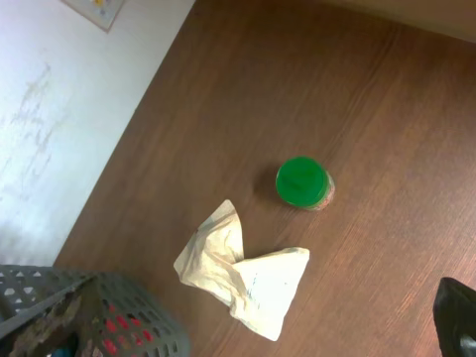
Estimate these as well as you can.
| the white bag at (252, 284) horizontal side vs hand | left |
| TCP to the white bag along tool axis | 0.279 m |
